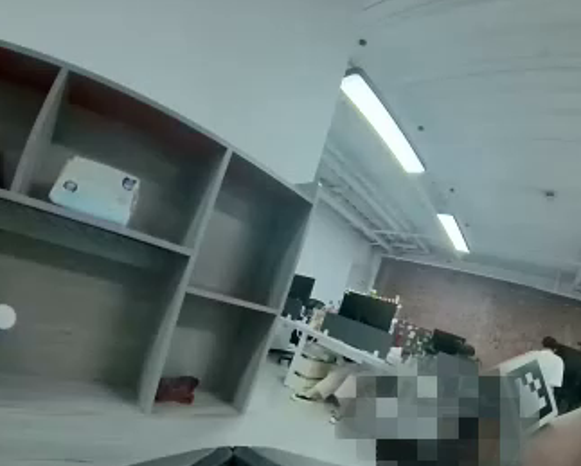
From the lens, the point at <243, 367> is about 630 millimetres away.
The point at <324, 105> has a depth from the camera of 909 millimetres.
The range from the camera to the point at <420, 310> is 5059 millimetres.
